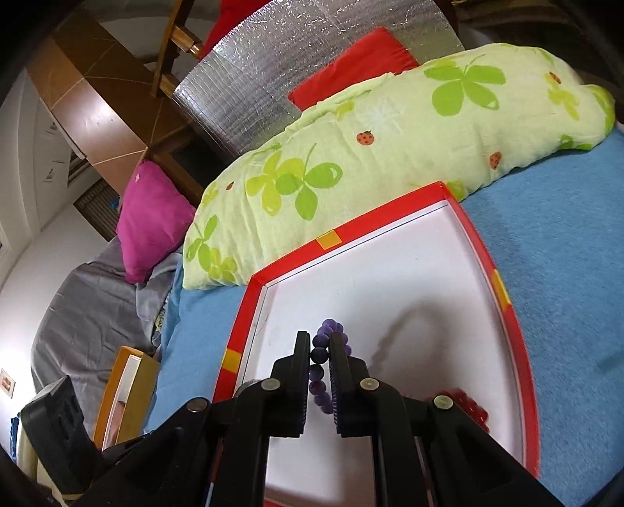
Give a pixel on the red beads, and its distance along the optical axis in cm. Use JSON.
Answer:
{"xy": [472, 406], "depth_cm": 9.9}

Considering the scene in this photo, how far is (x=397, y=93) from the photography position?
7.79 inches

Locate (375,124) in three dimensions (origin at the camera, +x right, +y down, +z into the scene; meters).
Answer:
(0.064, -0.164, 0.218)

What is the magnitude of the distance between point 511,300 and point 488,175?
136 mm

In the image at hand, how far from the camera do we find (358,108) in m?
0.233

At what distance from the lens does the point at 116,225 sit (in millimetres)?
3313

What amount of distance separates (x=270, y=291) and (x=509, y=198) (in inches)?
12.09

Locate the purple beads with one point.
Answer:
(318, 370)

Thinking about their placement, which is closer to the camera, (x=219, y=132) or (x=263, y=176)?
(x=263, y=176)

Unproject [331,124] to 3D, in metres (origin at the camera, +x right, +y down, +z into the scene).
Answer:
(0.019, -0.189, 0.258)

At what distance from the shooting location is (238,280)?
1.207 ft

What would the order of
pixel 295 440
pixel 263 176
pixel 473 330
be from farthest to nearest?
1. pixel 263 176
2. pixel 295 440
3. pixel 473 330

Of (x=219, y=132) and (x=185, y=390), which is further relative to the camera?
(x=219, y=132)

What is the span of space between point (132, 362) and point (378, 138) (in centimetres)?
74.2

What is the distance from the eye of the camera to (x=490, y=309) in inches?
5.06

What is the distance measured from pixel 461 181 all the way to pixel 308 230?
18.4 centimetres

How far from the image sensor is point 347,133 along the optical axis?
0.240 metres

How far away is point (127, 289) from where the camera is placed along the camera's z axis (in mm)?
629

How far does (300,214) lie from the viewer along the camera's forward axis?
28.6cm
